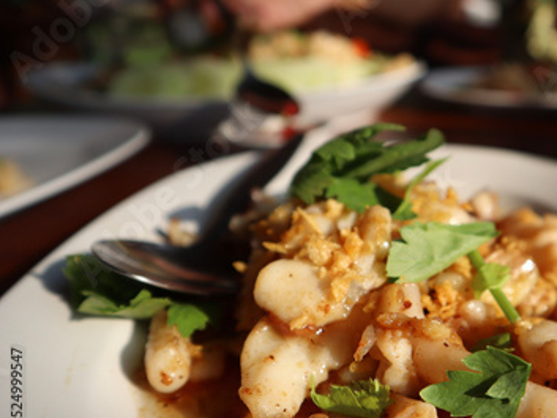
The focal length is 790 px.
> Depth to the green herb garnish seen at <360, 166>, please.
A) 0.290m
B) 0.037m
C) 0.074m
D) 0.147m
A) 0.290m
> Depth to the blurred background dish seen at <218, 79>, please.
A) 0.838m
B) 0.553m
B) 0.553m
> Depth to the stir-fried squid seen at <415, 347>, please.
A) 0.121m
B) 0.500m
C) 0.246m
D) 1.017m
C) 0.246m
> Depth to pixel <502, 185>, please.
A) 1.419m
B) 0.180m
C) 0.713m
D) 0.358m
D) 0.358m
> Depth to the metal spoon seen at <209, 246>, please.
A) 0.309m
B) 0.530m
A) 0.309m
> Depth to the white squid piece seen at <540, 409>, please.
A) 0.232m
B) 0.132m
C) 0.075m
A) 0.232m
